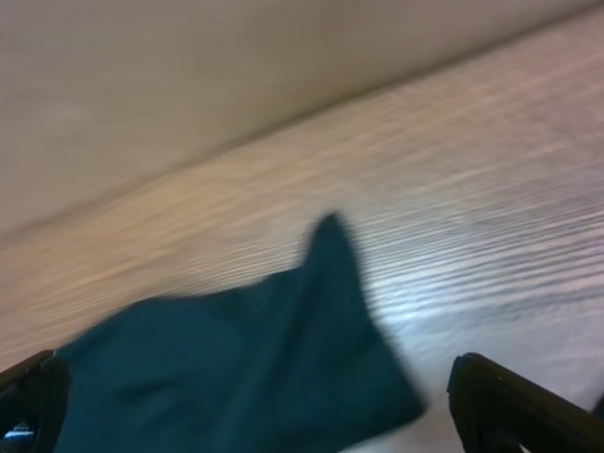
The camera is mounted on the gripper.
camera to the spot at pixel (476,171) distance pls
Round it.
Approximately 28 cm.
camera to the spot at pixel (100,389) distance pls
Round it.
Approximately 30 cm.
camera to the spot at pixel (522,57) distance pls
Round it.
Approximately 30 cm.
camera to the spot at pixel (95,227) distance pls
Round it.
Approximately 35 cm.
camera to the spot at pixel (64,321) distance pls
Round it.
Approximately 33 cm.
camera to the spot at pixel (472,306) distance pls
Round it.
Approximately 26 cm.
